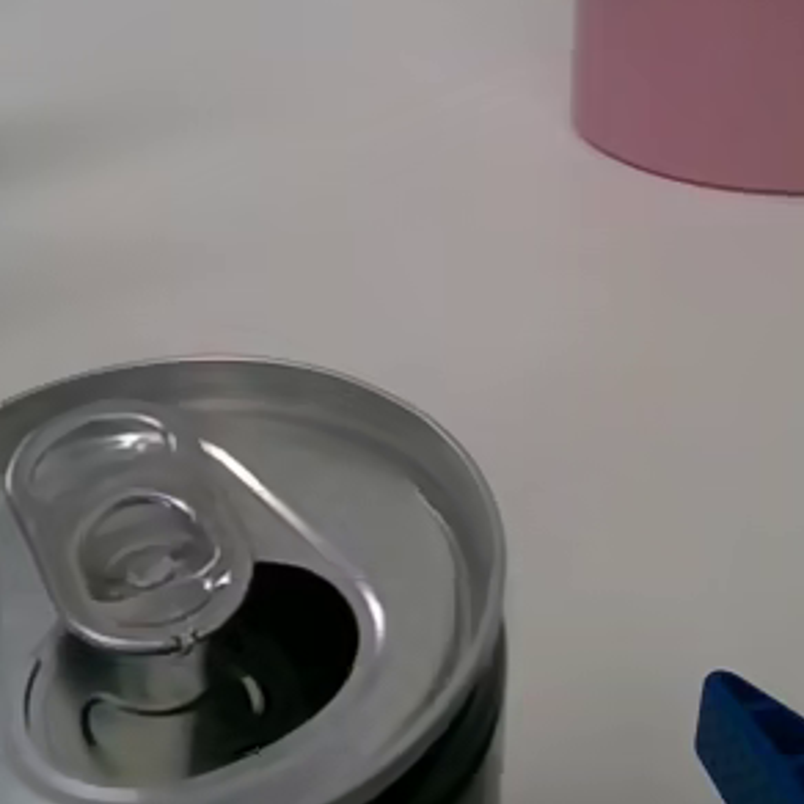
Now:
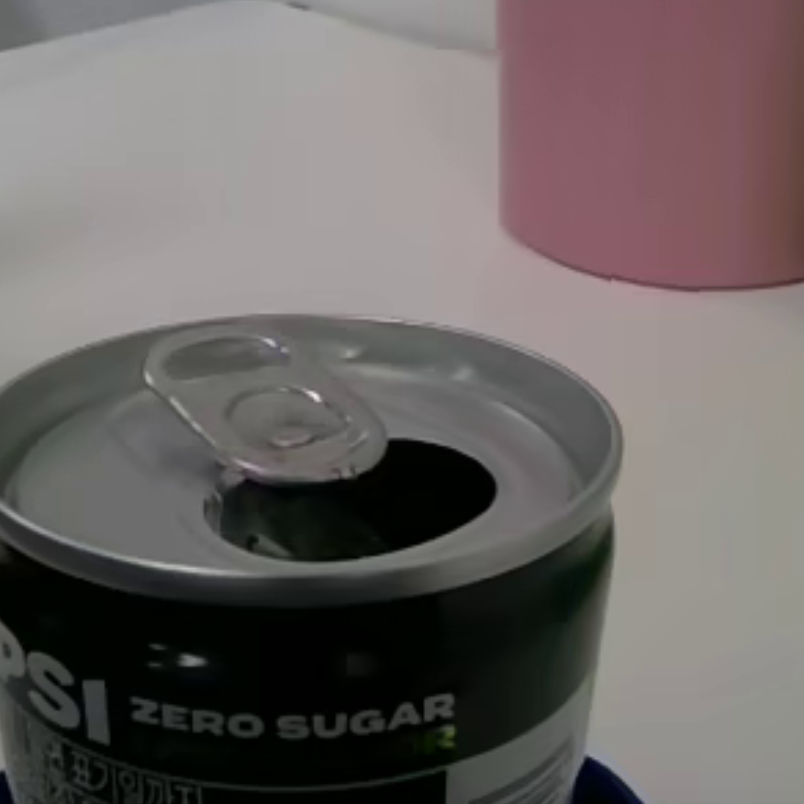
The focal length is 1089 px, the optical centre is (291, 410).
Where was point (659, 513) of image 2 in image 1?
[768, 430]
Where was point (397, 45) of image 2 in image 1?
out of view
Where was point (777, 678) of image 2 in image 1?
out of view
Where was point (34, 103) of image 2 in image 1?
[64, 8]
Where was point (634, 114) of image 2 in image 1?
out of view
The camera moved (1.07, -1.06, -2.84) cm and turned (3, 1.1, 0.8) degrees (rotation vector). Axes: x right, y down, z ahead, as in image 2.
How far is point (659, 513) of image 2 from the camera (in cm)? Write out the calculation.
In image 1: (768, 430)
Lens distortion: small
With the camera's turn undone = (768, 430) rotated by (-3, -1.1, -0.8) degrees = (745, 480)
Parallax in x = 745 − 659 = 86 px
Pixels from centre = 745 − 291 = 454 px
Depth = (focal length × move right − pixels from centre × move ahead) ÷ parallax = (1089 × 1.07 − 454 × (-2.84)) ÷ 86 = (1165.23 − (-1289.36)) ÷ 86 = 2454.59 ÷ 86 = 28.5 cm
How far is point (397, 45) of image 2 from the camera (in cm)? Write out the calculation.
In image 1: out of view, so can't triangulate
Estimated depth ≈ 70.6 cm
